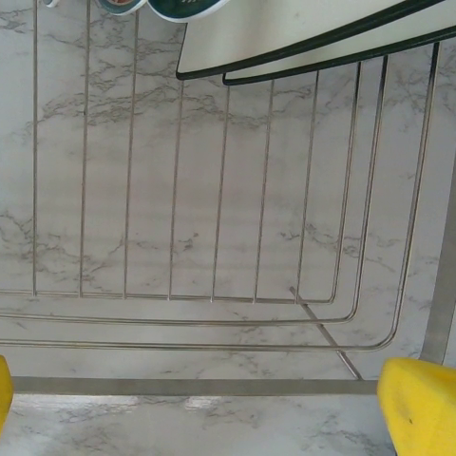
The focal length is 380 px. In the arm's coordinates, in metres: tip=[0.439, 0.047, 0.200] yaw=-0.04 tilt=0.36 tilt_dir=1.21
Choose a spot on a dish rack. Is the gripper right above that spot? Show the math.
Dish rack: at (126, 190)
Going straight down, the gripper lands at: (167, 257)
Error right in the image: about -0.029 m
Error up in the image: about 0.049 m
Image right, in the arm's axes = (cos(yaw), sin(yaw)) = (cos(-0.04), sin(-0.04)) = (0.999, -0.040)
Image up, in the arm's axes = (-sin(yaw), cos(yaw)) = (0.040, 0.999)
Move = error right * image right + error up * image up = -0.029 * (0.999, -0.040) + 0.049 * (0.040, 0.999) = (-0.027, 0.050) m
Target = tip + move = (0.439, 0.047) + (-0.027, 0.050) = (0.412, 0.097) m
Distance to move = sqrt((-0.027)^2 + 0.050^2) = 0.057 m
Lined up (within 0.02 m)? 0.057 >= 0.02, so no
